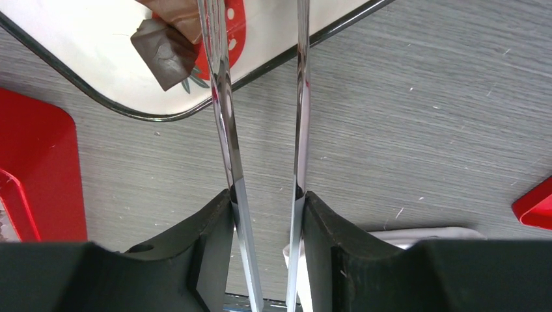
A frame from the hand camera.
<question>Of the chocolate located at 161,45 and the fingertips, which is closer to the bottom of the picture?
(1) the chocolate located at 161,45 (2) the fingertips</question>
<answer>2</answer>
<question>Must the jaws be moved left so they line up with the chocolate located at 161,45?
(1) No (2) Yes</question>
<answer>2</answer>
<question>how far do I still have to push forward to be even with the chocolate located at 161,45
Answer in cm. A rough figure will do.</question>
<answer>3 centimetres</answer>
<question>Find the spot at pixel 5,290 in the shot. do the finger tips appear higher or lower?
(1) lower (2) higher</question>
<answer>2</answer>
